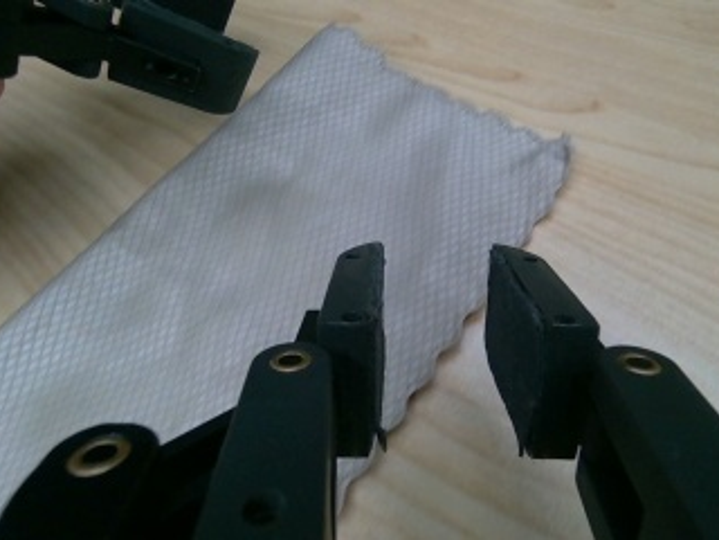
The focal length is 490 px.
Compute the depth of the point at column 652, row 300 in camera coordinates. 13.5 centimetres.
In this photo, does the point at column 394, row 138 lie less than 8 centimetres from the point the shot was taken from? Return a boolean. False
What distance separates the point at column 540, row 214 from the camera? 15.7 centimetres.
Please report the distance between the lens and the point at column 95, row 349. 16.5 centimetres.
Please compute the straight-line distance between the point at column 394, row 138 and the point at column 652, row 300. 10.6 centimetres.
